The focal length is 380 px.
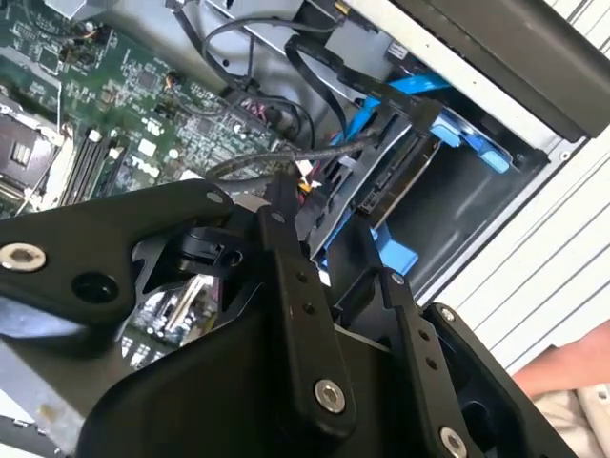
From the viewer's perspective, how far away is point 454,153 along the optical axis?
0.287 meters

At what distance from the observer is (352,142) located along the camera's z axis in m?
0.224

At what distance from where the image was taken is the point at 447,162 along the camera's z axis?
0.288m

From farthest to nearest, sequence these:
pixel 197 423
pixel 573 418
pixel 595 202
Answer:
pixel 573 418, pixel 595 202, pixel 197 423

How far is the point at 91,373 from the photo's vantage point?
0.064m

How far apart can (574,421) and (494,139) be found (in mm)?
685

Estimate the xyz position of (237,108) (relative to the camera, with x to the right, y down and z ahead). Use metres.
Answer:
(-0.057, -0.102, 0.325)

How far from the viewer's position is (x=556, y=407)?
0.648m

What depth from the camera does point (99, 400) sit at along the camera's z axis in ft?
0.188

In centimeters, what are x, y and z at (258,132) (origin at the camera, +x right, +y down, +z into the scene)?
(-4.0, -8.4, 33.4)

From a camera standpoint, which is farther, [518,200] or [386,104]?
[518,200]

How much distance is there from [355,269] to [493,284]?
345mm

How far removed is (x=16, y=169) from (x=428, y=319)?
0.397 m

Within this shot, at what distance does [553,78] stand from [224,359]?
0.621 ft

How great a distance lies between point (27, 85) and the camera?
32.1 centimetres

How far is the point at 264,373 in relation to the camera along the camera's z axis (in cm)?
7.3

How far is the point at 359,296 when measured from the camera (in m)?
0.123

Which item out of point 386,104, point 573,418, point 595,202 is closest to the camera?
point 386,104

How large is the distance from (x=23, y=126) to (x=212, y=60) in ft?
0.592

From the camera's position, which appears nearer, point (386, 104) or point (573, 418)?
point (386, 104)

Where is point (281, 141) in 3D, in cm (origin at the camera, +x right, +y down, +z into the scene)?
(-2.0, -7.6, 33.7)

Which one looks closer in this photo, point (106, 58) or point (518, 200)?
point (518, 200)

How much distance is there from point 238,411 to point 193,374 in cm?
1.0
